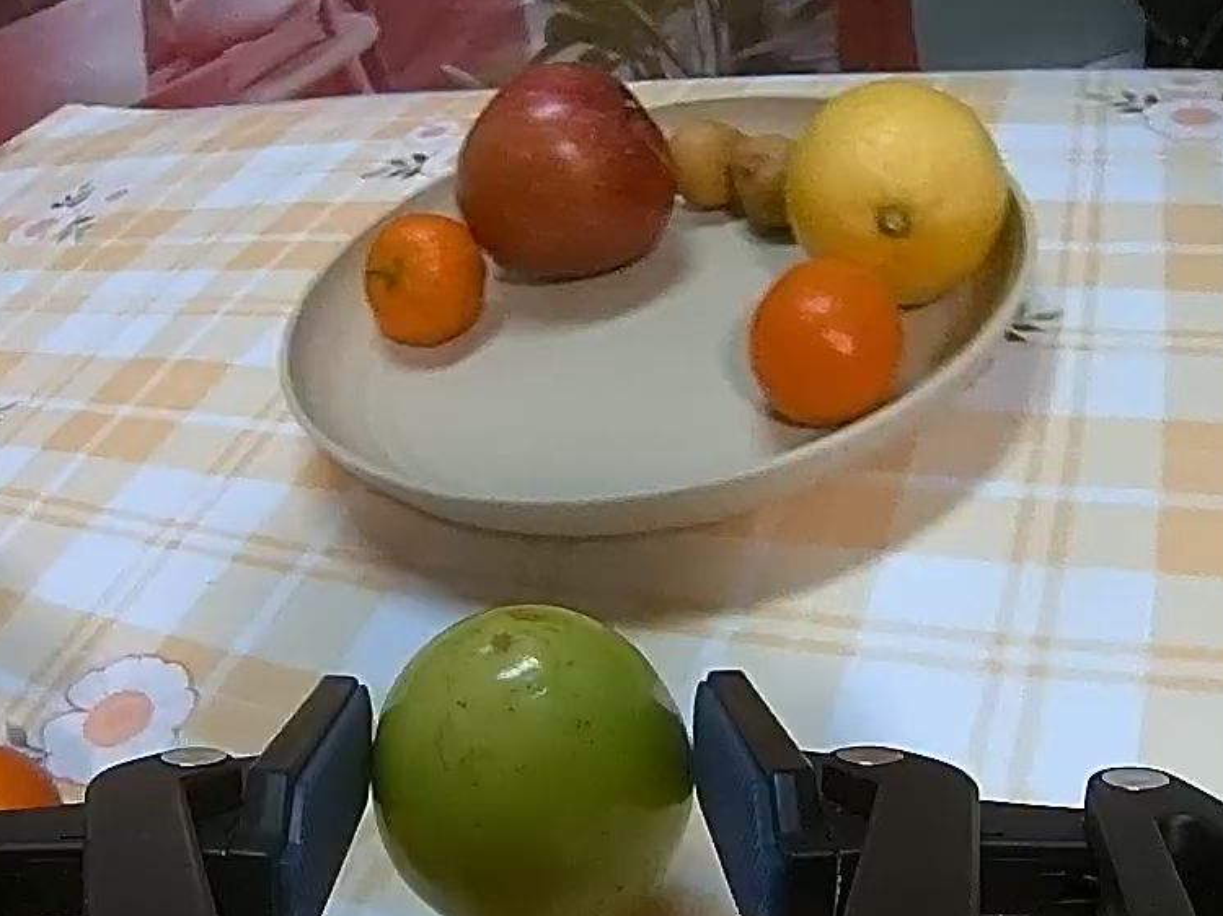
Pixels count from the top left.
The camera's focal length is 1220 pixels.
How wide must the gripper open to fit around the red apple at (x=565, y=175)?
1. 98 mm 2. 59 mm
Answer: 2
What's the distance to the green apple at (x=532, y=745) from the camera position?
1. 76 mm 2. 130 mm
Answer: 2
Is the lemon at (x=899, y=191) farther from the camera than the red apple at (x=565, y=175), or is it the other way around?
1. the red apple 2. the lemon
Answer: 1
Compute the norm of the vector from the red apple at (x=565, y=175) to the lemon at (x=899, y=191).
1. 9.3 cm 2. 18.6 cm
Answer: 1
